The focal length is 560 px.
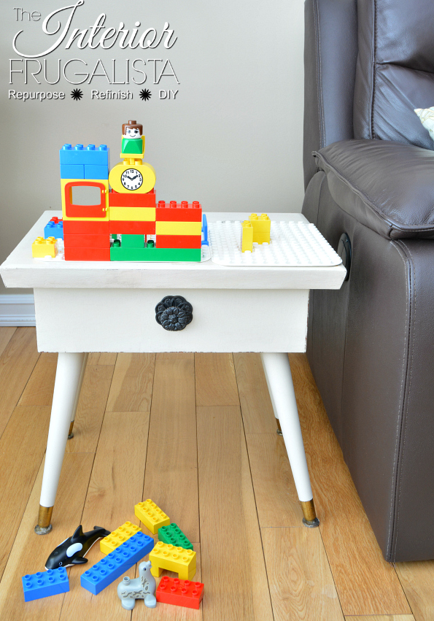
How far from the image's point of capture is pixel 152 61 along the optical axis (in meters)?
1.45

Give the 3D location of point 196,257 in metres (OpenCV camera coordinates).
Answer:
(-0.03, -0.07, 0.77)

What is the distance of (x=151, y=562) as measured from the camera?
2.65ft

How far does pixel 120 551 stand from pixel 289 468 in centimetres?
37

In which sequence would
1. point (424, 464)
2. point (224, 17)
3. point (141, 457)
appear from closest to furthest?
point (424, 464), point (141, 457), point (224, 17)

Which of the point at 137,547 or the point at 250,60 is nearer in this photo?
the point at 137,547

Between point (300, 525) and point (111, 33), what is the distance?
1.23 m

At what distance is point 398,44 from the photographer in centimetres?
118

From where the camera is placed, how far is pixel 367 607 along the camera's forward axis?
0.76 m

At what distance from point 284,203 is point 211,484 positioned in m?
0.88

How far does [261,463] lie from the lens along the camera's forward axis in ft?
3.50

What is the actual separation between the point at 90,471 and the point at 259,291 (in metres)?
0.50

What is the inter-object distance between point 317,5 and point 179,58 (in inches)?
14.7

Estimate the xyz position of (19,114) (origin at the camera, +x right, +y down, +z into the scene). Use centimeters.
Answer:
(-52, -51, 147)

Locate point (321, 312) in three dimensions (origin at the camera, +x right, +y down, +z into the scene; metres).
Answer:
(0.22, 0.00, 1.16)

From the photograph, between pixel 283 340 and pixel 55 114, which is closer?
pixel 283 340

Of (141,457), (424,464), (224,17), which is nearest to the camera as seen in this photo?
(424,464)

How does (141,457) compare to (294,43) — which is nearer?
(141,457)

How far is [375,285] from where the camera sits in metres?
0.78

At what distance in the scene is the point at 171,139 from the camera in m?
1.51

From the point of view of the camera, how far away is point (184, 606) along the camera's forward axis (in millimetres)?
763

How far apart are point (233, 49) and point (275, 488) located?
1084 mm

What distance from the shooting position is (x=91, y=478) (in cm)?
101
